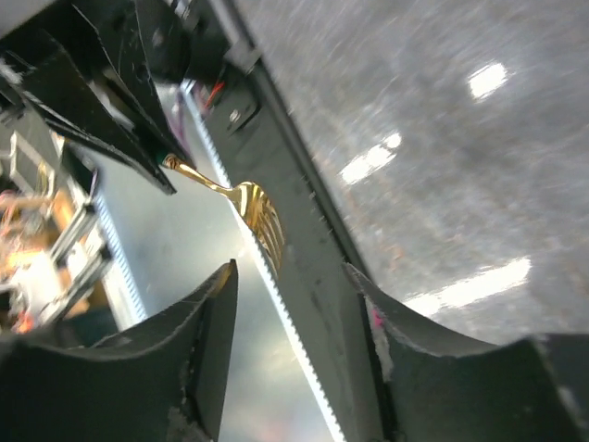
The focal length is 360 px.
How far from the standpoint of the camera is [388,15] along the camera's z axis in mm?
352

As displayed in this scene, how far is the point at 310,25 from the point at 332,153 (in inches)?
5.74

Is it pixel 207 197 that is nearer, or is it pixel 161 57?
pixel 161 57

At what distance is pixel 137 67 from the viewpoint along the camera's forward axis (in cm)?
17.1

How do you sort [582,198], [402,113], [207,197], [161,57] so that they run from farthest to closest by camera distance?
[207,197] → [161,57] → [402,113] → [582,198]

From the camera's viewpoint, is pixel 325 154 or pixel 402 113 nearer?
pixel 402 113

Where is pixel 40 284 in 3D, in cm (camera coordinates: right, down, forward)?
(-62.7, 15.8, 87.8)

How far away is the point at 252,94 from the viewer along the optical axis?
1.518 ft

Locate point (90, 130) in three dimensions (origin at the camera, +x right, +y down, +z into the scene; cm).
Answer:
(-9.7, -4.3, 17.0)

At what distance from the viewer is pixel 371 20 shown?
0.362 meters

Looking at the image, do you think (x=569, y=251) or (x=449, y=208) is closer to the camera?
(x=569, y=251)

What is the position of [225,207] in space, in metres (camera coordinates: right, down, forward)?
(-0.100, -0.020, 0.526)

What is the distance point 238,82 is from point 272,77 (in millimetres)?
54

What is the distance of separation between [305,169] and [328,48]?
13.5cm

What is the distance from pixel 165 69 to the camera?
1.325ft

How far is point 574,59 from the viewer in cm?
27.3

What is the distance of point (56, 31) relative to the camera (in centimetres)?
13.5

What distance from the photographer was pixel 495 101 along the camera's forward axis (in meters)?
0.307

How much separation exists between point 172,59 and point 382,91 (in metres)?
0.234

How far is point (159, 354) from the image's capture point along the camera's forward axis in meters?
0.064

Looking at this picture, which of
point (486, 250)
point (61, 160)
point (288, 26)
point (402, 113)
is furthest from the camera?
point (61, 160)

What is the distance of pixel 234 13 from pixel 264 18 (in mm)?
55

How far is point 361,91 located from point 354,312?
31.7 centimetres
